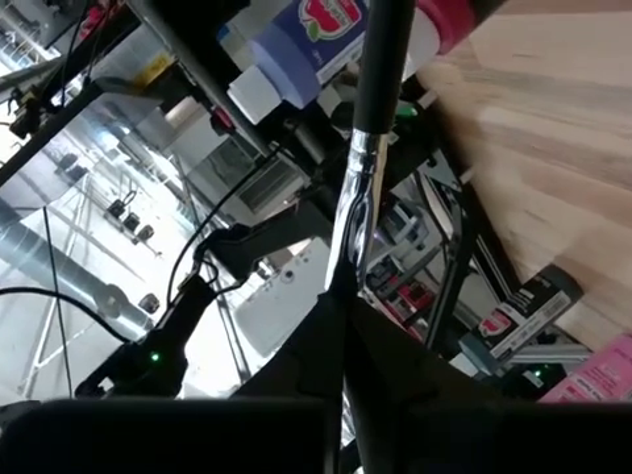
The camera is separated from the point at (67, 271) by three hundred two centimetres.
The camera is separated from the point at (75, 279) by three hundred four centimetres.
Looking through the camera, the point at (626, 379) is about forty-three centimetres away.
